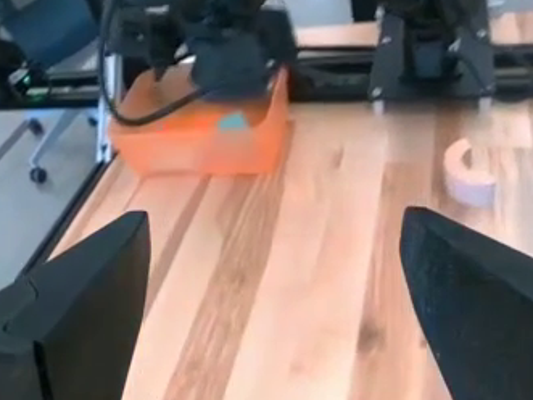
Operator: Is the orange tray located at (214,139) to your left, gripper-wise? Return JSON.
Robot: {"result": true}
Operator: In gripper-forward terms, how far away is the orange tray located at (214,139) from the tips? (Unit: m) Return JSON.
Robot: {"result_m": 0.405}
